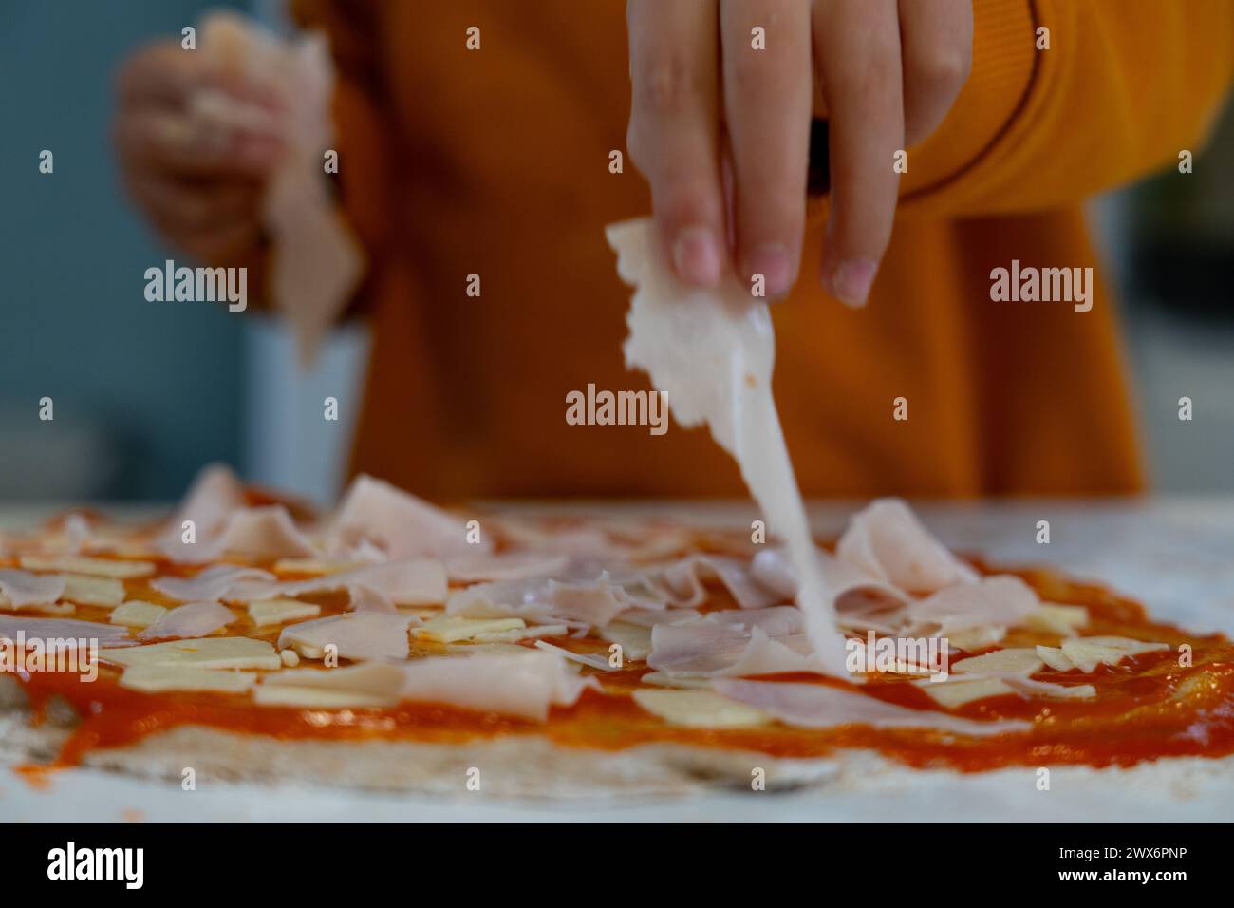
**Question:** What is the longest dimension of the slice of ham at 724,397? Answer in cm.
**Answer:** I'd put the slice of ham at 724,397 at 13.3 centimeters.

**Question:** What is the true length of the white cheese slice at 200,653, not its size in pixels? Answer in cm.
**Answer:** It comes to about 4.5 centimeters.

